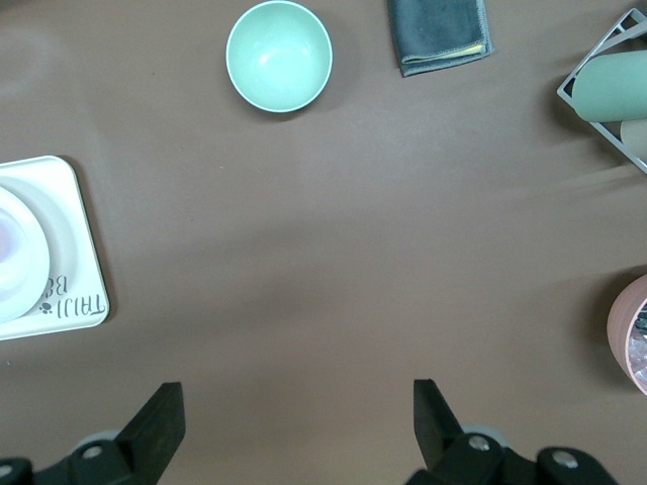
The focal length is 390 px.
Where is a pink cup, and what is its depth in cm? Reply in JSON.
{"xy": [630, 302], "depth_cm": 51.6}
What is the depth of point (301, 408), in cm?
62.8
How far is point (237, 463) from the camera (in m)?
0.650
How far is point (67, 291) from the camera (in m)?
0.607
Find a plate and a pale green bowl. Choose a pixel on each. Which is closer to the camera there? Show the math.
Plate: pixel (23, 243), depth ≈ 59.7 cm
Pale green bowl: pixel (279, 47), depth ≈ 52.8 cm
Comparison: 52.8 < 59.7
Closer: pale green bowl
